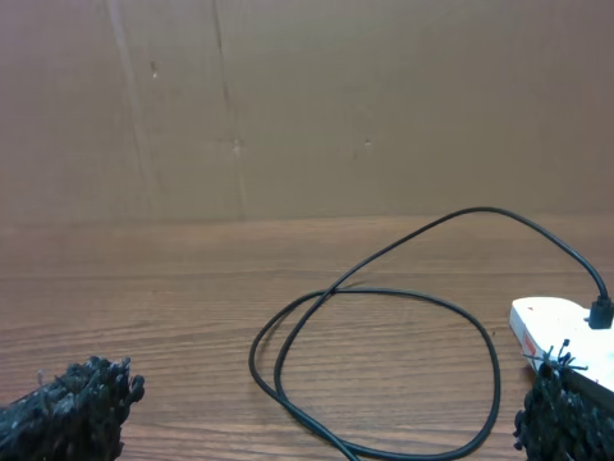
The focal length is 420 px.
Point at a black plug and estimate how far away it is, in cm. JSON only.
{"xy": [601, 313], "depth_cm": 28.7}
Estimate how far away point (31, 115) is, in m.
0.609
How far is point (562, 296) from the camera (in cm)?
42.4
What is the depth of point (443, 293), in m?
0.440
